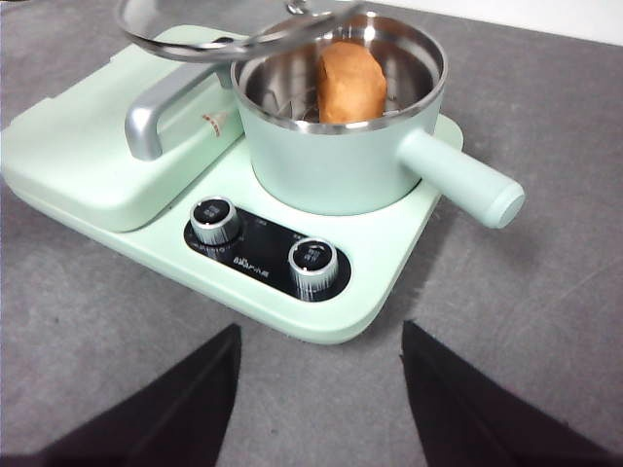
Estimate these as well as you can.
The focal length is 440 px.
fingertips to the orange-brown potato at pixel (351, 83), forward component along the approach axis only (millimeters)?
226 millimeters forward.
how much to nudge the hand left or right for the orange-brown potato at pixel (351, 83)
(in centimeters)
Around 2.3 centimeters to the right.
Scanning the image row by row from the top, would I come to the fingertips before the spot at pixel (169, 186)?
No.
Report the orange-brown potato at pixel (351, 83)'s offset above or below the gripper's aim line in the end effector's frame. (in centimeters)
You'd move 5.8 centimeters up.
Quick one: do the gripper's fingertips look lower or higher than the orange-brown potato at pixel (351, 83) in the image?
The gripper's fingertips are lower in the image.
